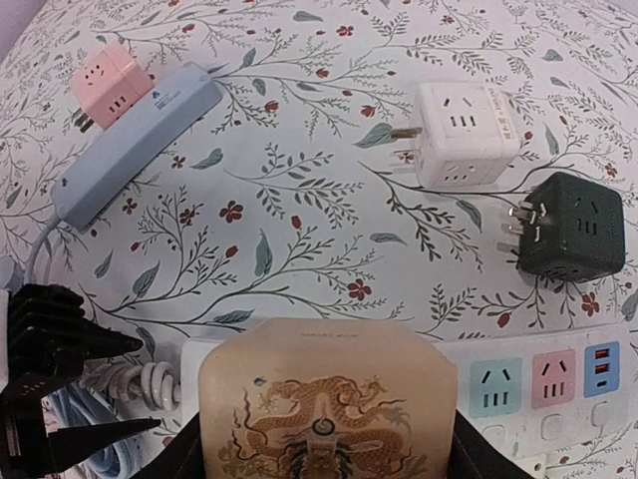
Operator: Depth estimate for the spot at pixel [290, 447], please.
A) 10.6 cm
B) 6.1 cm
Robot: B
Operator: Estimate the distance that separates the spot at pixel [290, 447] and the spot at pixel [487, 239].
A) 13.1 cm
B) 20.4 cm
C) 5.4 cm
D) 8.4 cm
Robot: B
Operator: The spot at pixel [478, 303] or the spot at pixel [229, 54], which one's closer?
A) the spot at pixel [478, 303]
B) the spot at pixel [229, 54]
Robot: A
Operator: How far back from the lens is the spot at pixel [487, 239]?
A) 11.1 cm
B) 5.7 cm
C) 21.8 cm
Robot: C
